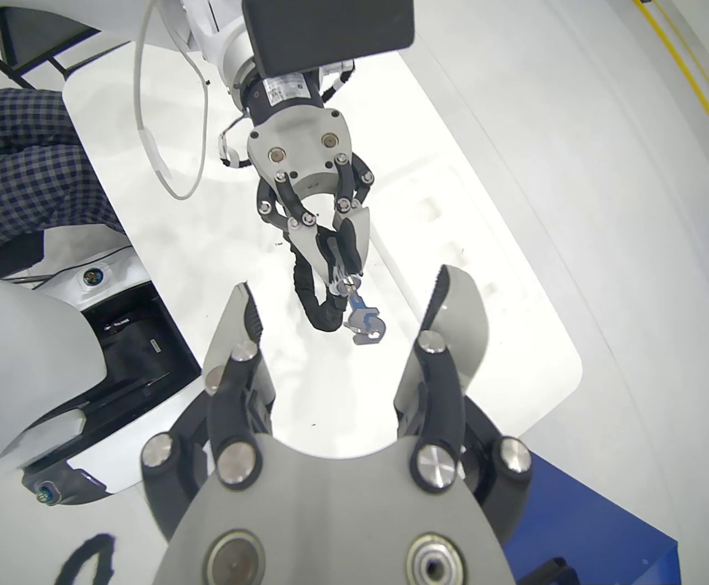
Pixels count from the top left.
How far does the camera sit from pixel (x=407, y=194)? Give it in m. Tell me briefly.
In this image, the depth of pixel (x=407, y=194) is roughly 0.445 meters.
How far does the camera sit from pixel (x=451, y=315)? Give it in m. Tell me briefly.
In this image, the depth of pixel (x=451, y=315) is roughly 0.090 meters.
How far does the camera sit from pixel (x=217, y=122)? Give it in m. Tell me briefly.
In this image, the depth of pixel (x=217, y=122) is roughly 0.452 meters.
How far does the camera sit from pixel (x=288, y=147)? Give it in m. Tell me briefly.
In this image, the depth of pixel (x=288, y=147) is roughly 0.183 meters.
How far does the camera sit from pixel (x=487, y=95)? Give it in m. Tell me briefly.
In this image, the depth of pixel (x=487, y=95) is roughly 1.188 meters.
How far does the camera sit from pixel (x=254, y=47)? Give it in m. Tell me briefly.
In this image, the depth of pixel (x=254, y=47) is roughly 0.102 meters.
